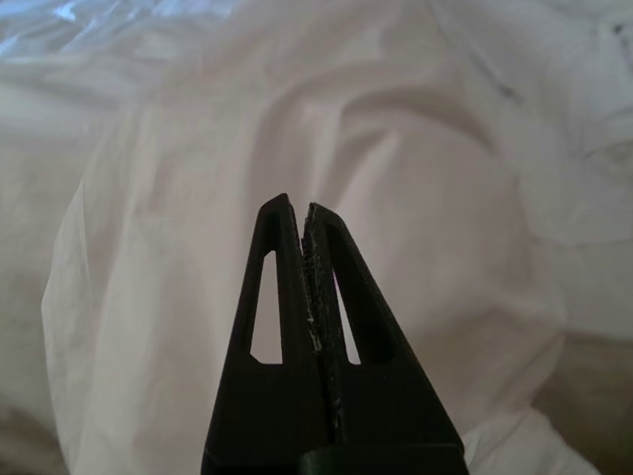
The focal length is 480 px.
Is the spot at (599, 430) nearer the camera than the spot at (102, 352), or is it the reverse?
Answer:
The spot at (102, 352).
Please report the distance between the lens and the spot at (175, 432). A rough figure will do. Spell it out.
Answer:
Twenty-two centimetres.
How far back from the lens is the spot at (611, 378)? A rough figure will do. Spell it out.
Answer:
Forty centimetres.
